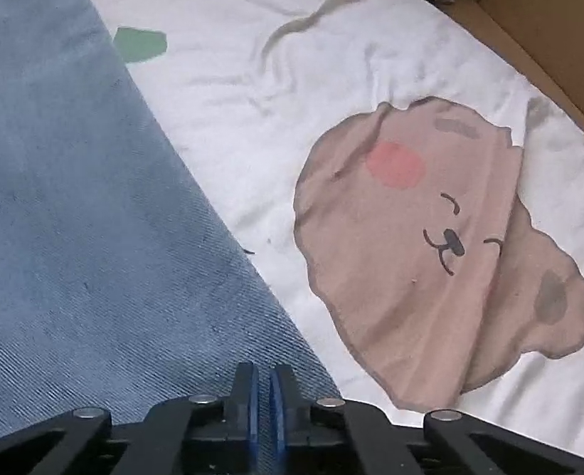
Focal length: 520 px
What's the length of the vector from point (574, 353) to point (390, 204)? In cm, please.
Approximately 12.9 centimetres.
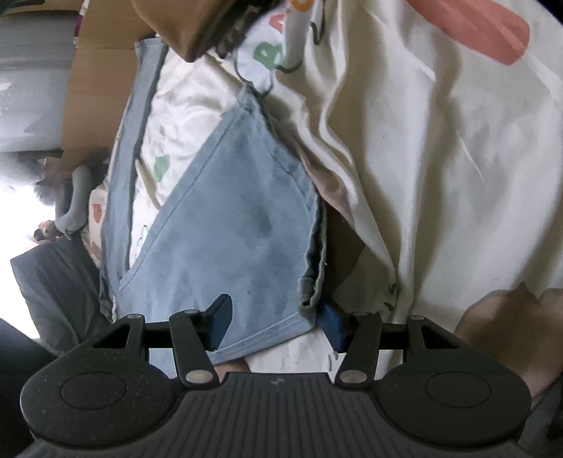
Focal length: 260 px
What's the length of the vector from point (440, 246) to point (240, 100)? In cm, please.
Approximately 19.8 centimetres.
